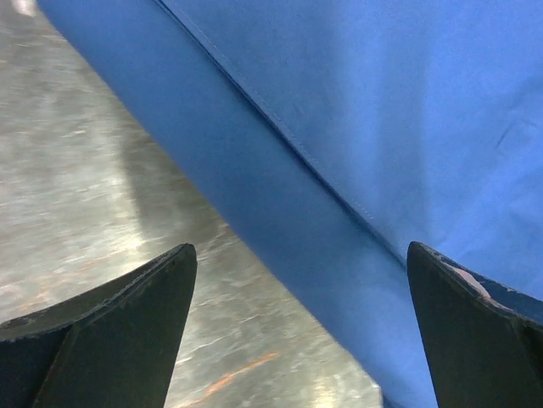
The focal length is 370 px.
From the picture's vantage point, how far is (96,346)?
0.081m

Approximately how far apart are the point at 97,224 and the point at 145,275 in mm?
115

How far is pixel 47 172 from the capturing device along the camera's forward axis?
19.8cm

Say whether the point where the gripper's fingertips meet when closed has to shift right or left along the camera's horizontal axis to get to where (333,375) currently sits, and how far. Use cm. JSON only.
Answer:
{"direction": "right", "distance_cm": 3.3}

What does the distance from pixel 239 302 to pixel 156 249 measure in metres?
0.061

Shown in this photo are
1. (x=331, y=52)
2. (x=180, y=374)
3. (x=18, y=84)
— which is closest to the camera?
(x=331, y=52)

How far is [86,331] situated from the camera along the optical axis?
0.254 feet

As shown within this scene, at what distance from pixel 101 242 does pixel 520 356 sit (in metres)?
0.202

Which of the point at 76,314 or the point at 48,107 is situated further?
the point at 48,107

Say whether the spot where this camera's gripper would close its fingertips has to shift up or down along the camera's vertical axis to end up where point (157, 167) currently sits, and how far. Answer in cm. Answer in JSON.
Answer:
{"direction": "up", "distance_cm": 3.9}

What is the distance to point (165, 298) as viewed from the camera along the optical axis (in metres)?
0.119

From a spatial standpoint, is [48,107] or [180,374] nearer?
[48,107]

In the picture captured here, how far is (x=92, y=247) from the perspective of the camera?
210 millimetres

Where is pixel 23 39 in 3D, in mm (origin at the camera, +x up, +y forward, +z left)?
(78, 184, 117)

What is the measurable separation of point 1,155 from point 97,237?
0.193ft

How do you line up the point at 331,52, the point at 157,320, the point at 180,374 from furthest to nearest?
the point at 180,374 → the point at 331,52 → the point at 157,320

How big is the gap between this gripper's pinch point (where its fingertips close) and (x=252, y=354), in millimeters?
127

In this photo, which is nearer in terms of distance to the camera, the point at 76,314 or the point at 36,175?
the point at 76,314

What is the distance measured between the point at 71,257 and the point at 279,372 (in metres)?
0.149

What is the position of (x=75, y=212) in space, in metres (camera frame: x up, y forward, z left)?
(-0.004, 0.204, 0.103)

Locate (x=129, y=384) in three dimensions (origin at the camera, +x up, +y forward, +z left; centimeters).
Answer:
(-4.5, 9.5, 3.6)

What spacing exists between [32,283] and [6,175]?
0.058 metres

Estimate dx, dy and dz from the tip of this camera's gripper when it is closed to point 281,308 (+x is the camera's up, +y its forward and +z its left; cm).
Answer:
(-5.0, 9.4, 0.5)

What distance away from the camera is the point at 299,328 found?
24.8 centimetres

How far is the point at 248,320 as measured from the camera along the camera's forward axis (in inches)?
9.40

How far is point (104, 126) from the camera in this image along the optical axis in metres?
0.199

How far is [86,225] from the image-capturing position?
0.678ft
